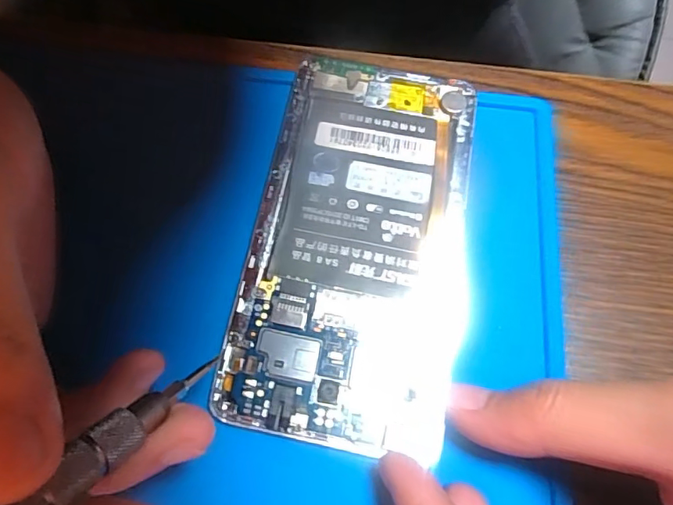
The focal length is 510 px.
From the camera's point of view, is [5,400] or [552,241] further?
[552,241]

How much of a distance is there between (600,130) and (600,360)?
0.091 metres

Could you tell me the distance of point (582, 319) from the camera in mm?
177

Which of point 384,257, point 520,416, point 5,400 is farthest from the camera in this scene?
point 384,257

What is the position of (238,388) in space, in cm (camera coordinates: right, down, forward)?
(-3.0, 4.1, 15.1)

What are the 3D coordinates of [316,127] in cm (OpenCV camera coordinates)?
(-0.8, -4.7, 19.1)

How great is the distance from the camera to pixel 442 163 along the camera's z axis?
0.186 m

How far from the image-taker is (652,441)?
4.67 inches

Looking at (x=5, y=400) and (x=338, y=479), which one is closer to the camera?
(x=5, y=400)

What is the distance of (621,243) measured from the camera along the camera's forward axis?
18.9 cm

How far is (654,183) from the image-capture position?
0.654 ft

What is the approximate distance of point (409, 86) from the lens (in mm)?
200

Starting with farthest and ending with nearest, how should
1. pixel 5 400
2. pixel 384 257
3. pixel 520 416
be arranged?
pixel 384 257
pixel 520 416
pixel 5 400

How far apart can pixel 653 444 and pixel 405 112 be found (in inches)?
5.16

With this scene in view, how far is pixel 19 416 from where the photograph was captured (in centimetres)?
9.0

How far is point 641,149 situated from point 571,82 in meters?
0.038

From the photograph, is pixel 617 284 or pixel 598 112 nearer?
pixel 617 284

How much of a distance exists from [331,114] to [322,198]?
3.6cm

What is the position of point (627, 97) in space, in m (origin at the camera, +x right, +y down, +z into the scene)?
(0.117, -0.063, 0.214)

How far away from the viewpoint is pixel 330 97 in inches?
7.71

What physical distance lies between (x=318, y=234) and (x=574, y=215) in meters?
0.095

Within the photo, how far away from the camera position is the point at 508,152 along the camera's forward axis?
8.17 inches

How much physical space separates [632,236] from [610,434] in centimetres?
9.1
